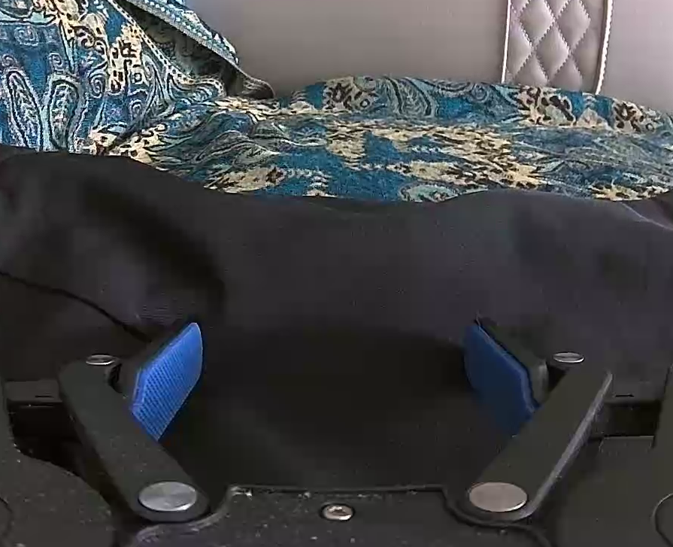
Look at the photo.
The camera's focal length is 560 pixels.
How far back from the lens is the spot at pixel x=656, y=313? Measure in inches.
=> Roughly 6.0in.
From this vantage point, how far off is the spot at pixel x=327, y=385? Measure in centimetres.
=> Roughly 13.7cm.
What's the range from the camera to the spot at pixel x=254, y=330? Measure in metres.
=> Roughly 0.146m.
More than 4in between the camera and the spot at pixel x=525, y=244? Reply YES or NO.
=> YES.
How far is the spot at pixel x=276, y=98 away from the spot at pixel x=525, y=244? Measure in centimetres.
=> Roughly 30.5cm.
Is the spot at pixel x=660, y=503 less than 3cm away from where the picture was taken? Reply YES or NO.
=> NO.
